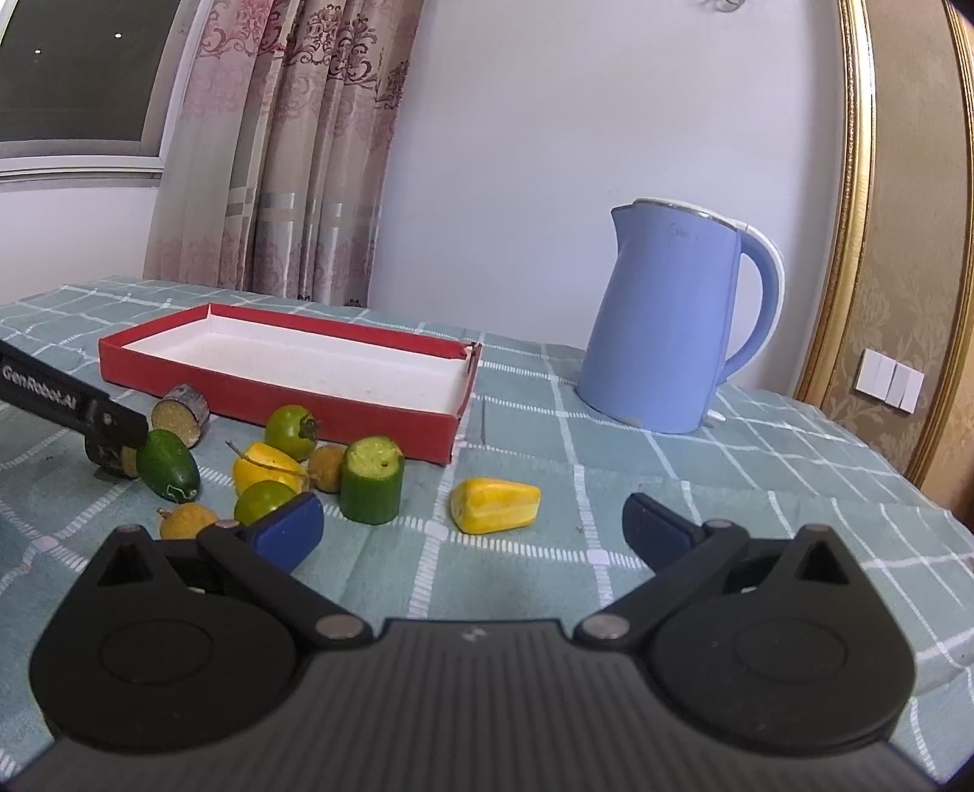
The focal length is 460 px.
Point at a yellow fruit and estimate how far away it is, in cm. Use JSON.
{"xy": [481, 504], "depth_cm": 23.0}
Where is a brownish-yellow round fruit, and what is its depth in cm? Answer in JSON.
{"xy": [326, 460], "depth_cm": 24.1}
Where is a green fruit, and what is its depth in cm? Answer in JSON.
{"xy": [164, 463], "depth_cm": 19.3}
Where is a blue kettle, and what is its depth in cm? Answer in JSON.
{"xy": [654, 367], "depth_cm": 42.3}
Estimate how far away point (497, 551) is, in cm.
22.7
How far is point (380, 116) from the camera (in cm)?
119.6
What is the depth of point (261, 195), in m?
0.910
